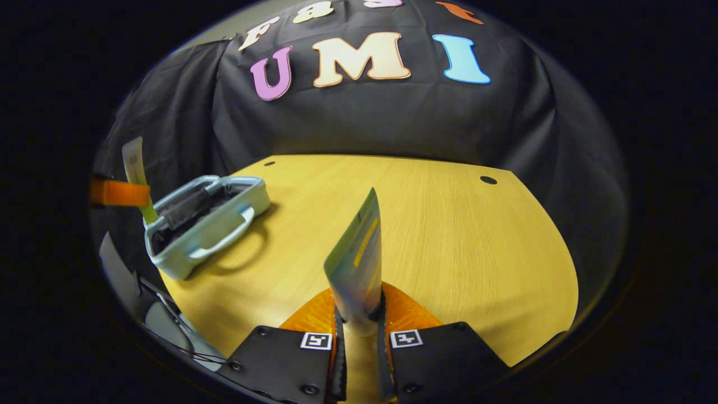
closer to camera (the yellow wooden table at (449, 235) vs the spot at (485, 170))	yellow wooden table at (449, 235)
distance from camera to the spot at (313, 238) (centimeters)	31.5
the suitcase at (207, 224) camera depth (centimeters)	23.8
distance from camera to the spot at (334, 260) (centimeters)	7.1
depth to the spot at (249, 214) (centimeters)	31.5
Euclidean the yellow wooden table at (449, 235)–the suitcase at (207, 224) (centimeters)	43.9
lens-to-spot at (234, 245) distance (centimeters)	30.0
